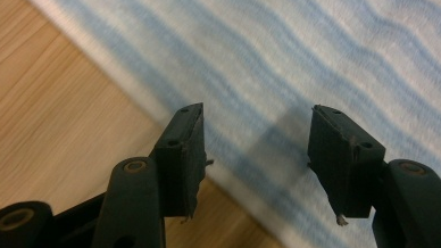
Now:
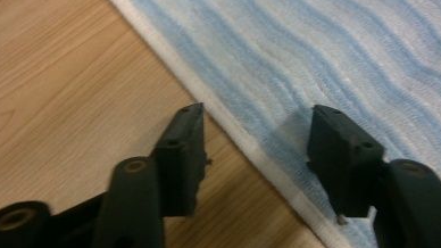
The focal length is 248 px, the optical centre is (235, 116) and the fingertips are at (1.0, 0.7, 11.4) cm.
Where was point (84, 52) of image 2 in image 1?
[17, 61]
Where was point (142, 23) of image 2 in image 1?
[71, 25]
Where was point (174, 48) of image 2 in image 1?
[107, 50]
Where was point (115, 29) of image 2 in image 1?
[45, 34]
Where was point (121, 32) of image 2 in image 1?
[51, 37]
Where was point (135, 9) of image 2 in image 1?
[62, 11]
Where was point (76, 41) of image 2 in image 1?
[7, 50]
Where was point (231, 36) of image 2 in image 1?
[165, 33]
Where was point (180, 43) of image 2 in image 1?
[112, 44]
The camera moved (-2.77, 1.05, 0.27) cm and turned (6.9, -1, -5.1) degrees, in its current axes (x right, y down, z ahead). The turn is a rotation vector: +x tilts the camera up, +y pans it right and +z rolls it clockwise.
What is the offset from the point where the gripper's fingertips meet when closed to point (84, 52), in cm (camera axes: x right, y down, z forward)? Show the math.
Same point in image 1: (17, 61)
Lens distortion: small
Without the rotation = (17, 61) rotated by (-6.9, 1, 5.1) degrees = (34, 74)
Shift in x = 34 - 84 = -50 px
Pixels from centre = 34 - 235 = -201 px
Depth = (focal length × move right - pixels from centre × move ahead) / shift = (248 × (-2.77) - (-201) × 0.27) / (-50) = (-686.96 - (-54.27)) / (-50) = -632.69 / (-50) = 12.7 cm
Right of the camera = (x - centre x) × depth / focal length = (84 - 235) × 12.7 / 248 = -7.7 cm
Down from the camera = (y - centre y) × depth / focal length = (52 - 116) × 12.7 / 248 = -3.3 cm
From the fingertips = (right, down, depth) - fingertips = (-7.7, -3.3, 12.7) - (1.0, 0.7, 11.4) = (-8.7, -4.0, 1.3) cm
Is that point where the fingertips would close? no
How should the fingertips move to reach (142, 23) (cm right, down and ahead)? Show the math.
Same point in image 1: (71, 25)
Lens distortion: small
Without the rotation = (71, 25) rotated by (-6.9, 1, 5.1) degrees = (90, 45)
Shift in x = 90 - 142 = -52 px
Pixels from centre = 90 - 235 = -145 px
Depth = (focal length × move right - pixels from centre × move ahead) / shift = (248 × (-2.77) - (-145) × 0.27) / (-52) = (-686.96 - (-39.15)) / (-52) = -647.81 / (-52) = 12.5 cm
Right of the camera = (x - centre x) × depth / focal length = (142 - 235) × 12.5 / 248 = -4.7 cm
Down from the camera = (y - centre y) × depth / focal length = (23 - 116) × 12.5 / 248 = -4.7 cm
From the fingertips = (right, down, depth) - fingertips = (-4.7, -4.7, 12.5) - (1.0, 0.7, 11.4) = (-5.7, -5.4, 1.1) cm
Is that point where the fingertips would close? no
